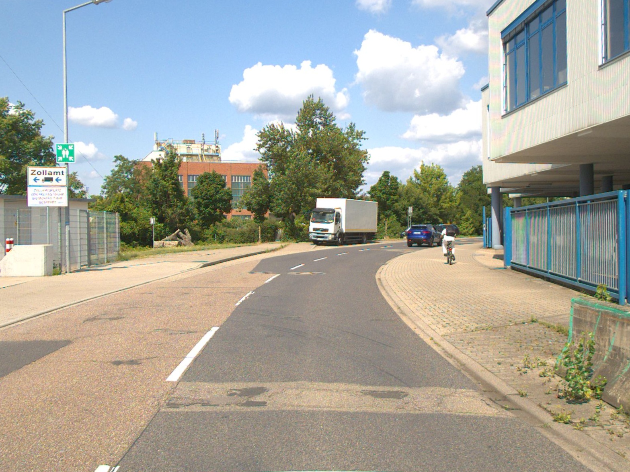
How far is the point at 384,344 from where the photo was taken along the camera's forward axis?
8945 mm

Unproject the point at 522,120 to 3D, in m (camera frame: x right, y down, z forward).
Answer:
(8.03, -4.26, 25.35)

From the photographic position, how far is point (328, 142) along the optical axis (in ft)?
182

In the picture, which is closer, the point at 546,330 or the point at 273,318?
the point at 546,330

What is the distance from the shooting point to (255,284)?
18514 millimetres

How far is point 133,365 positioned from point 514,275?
1486 centimetres

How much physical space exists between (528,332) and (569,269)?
6682 millimetres

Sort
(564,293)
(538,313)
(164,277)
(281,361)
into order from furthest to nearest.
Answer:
1. (164,277)
2. (564,293)
3. (538,313)
4. (281,361)

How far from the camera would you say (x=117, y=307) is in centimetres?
1330

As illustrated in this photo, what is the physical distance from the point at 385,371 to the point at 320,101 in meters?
48.7

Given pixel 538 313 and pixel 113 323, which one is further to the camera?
pixel 538 313

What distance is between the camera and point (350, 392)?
20.8 feet

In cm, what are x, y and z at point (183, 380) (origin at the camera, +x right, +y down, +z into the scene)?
(-137, 143, 673)

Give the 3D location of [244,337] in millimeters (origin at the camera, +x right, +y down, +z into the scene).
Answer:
(-1033, 1413, 9454)

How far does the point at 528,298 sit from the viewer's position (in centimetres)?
1387

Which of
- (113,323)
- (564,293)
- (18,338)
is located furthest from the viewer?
(564,293)

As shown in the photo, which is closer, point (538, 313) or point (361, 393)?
point (361, 393)

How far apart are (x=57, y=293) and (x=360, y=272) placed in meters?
11.0

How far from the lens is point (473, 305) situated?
43.4 feet

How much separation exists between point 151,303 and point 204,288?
11.0 feet

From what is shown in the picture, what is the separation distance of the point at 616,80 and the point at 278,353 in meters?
14.5

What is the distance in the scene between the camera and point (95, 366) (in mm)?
7471

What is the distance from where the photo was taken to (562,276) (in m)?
16.3
